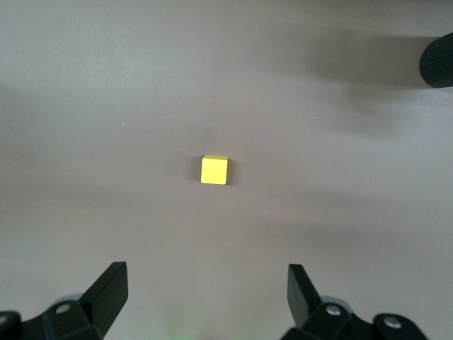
(1) pointing line of jaws within 1 centimetre of the yellow block @ (214,166)
Solution: no
(2) Looking down the gripper's axis, how far ahead of the tips is the yellow block @ (214,166)? Roughly is fine. Say it as you would aloud.
Solution: thirty-eight centimetres
